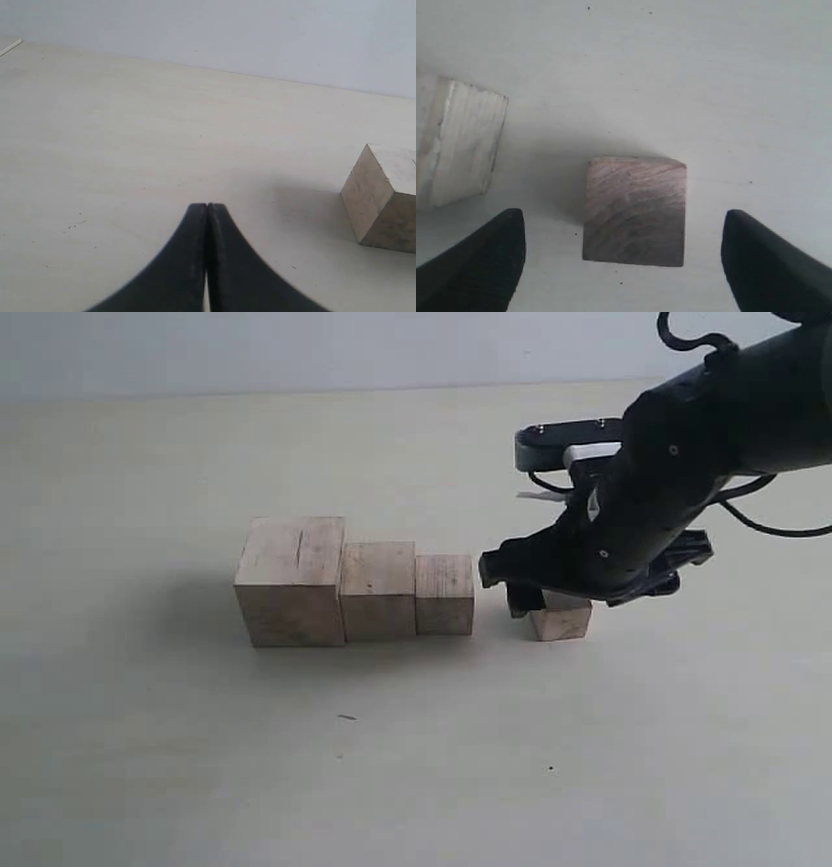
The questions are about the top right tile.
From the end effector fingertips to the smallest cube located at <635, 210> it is 0.4 inches.
